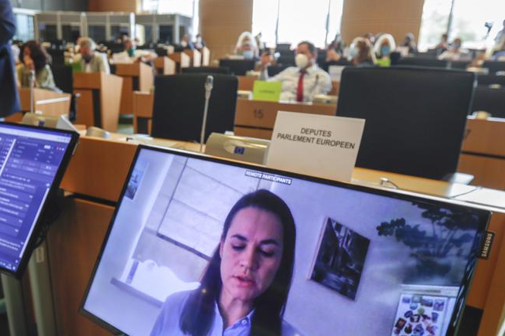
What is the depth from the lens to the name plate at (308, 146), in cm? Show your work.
Edges: (271, 136), (358, 151)
Real size parallel to the image plane ≈ 17.2 cm
Size in the image = √((358 - 271)² + (151 - 136)²) = 88 px
Focal length ≈ 370 px
Depth = focal length · real size / size in the image = 370 · 17.2 / 88 = 72.3 cm
